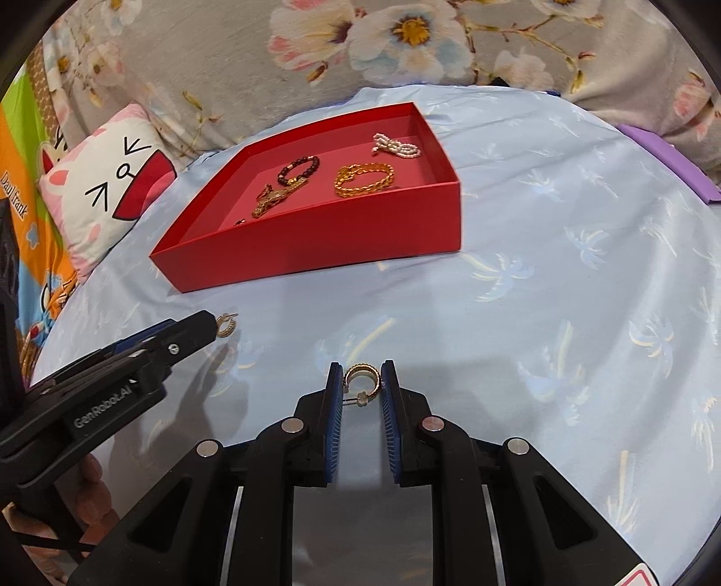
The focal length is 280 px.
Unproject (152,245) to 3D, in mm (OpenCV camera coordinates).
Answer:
(-320, -88, 329)

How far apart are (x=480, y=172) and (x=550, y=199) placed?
74 mm

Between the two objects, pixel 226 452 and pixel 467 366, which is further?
pixel 467 366

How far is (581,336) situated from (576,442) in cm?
5.7

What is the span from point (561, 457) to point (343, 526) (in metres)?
0.097

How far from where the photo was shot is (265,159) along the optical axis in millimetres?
347

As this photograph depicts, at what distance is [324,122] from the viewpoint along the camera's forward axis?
308mm

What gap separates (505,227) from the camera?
17.5 cm

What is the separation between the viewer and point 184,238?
0.741ft

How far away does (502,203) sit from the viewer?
19.2 centimetres

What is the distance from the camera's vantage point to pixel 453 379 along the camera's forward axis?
0.122 metres

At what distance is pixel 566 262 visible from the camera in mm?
145

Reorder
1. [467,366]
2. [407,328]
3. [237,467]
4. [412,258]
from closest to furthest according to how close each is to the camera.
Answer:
[237,467] < [467,366] < [407,328] < [412,258]

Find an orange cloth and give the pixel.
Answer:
(17, 198)

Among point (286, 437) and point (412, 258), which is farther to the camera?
point (412, 258)

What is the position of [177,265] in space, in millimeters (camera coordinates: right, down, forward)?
(-151, -31, 190)

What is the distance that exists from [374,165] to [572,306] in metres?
0.227

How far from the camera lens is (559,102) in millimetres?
287
